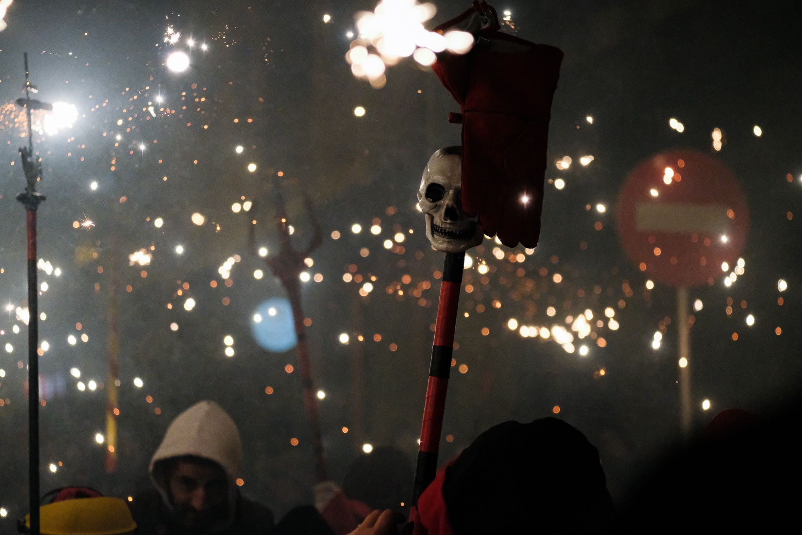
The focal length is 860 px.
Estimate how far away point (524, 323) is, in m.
3.713
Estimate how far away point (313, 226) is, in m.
3.768
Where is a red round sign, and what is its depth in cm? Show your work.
Position in the image: (683, 217)
Edge pixels: (662, 153), (703, 283)
Span in pixels = √((703 − 662)² + (283 − 153)²) = 136 px
Physical span ≈ 60.0 cm
Depth = focal length × physical span / span in pixels = 860 × 60.0 / 136 = 379.4 cm
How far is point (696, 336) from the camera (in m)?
3.737
